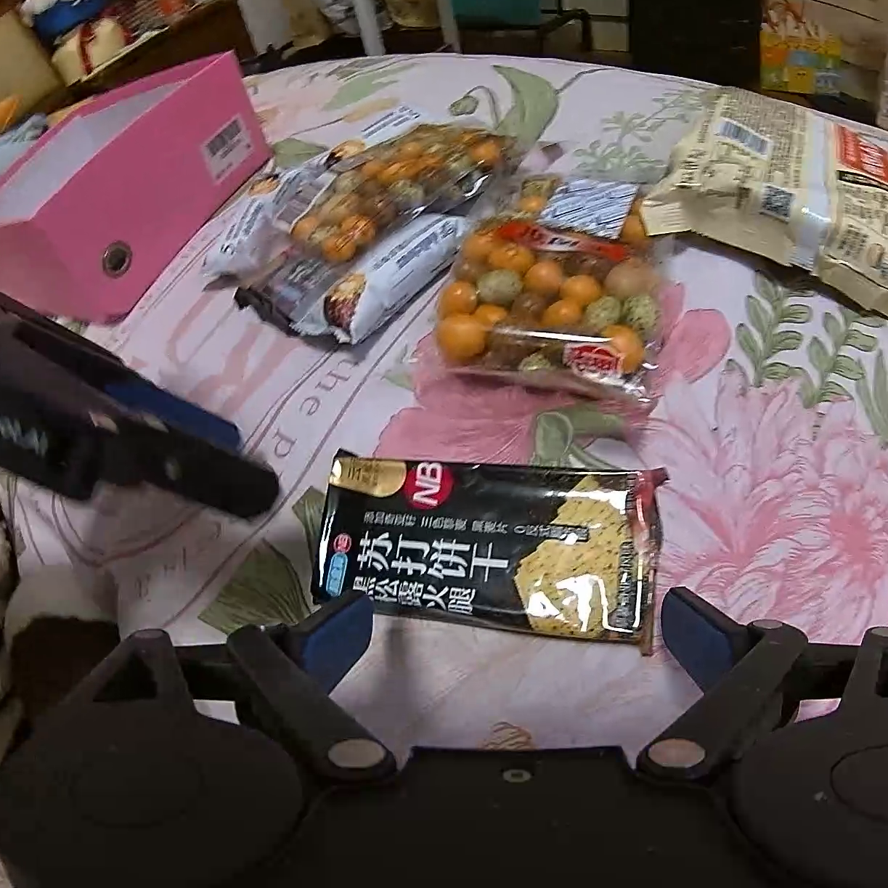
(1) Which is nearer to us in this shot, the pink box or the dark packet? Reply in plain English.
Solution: Of the pink box and the dark packet, the camera is closer to the dark packet.
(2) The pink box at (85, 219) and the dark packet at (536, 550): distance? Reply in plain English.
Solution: The real-world distance between the pink box at (85, 219) and the dark packet at (536, 550) is approximately 13.3 in.
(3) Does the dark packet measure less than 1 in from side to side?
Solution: No.
